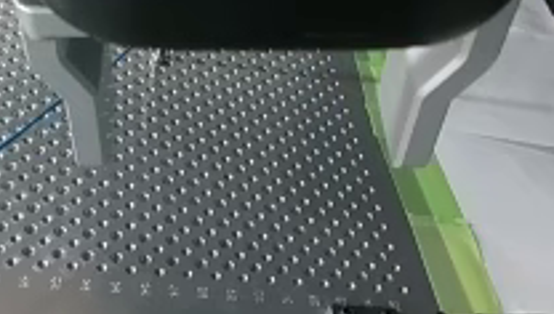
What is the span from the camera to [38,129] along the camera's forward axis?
2.051 feet

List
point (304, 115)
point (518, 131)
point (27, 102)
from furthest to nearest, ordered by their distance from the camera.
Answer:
1. point (518, 131)
2. point (304, 115)
3. point (27, 102)

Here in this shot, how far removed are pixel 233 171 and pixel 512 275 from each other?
8.98 inches

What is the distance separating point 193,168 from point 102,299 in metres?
0.148

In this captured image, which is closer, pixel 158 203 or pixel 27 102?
pixel 158 203

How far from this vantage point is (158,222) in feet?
1.930

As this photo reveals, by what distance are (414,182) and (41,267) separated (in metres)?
0.325

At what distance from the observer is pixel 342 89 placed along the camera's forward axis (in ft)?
2.532

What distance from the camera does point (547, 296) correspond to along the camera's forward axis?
64.6 centimetres

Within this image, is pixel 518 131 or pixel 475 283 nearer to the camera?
pixel 475 283

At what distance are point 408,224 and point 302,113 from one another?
14.1 centimetres

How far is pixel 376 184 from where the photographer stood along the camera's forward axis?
0.683 m

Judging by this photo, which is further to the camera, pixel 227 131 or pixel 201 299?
pixel 227 131

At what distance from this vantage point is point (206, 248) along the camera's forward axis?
58.2 centimetres

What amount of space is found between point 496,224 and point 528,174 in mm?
90

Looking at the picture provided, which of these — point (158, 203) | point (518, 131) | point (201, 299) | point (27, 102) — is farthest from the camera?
point (518, 131)

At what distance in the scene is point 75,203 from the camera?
579 mm

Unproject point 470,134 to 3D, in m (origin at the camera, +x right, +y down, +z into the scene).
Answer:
(0.178, -0.022, 0.776)

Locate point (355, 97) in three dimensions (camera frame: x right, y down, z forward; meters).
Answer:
(0.073, -0.056, 0.768)

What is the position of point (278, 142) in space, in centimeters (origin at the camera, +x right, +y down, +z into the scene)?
(0.1, -1.2, 69.1)

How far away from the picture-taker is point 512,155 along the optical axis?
0.771 metres

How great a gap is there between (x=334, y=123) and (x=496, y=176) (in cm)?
14.8

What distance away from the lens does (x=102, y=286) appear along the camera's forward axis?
534mm
